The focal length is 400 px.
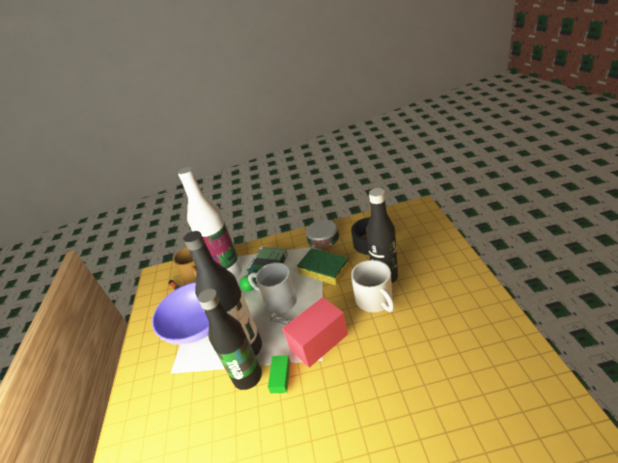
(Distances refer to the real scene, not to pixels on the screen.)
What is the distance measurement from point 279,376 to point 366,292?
23.5cm

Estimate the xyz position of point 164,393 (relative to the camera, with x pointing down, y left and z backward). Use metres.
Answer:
(0.318, 0.284, -0.782)

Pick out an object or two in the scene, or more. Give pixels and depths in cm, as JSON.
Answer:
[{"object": "mug", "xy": [373, 294], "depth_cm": 80.9}, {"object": "bottle", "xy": [230, 342], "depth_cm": 66.9}, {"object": "block", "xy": [316, 331], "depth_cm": 74.3}, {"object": "can", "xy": [322, 233], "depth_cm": 102.2}]

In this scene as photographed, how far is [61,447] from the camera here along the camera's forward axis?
2.700ft

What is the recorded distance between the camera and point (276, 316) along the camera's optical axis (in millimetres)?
860

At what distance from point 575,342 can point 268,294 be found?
1390 millimetres

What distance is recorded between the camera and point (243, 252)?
108.4 centimetres

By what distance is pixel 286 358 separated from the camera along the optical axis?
30.06 inches

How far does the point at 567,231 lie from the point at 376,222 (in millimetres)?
1740

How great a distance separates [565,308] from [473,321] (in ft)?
4.011

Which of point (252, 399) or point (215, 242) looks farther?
point (215, 242)

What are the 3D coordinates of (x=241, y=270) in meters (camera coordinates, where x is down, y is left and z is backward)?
(0.100, 0.172, -1.021)

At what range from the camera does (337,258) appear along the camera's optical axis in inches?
37.18

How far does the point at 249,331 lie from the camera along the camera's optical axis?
770 millimetres

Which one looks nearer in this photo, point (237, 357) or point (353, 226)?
point (237, 357)

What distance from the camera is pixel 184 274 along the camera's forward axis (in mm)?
981

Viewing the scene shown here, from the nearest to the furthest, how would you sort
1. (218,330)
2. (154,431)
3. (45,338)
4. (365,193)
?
(218,330) → (154,431) → (45,338) → (365,193)

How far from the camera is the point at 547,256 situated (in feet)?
6.417
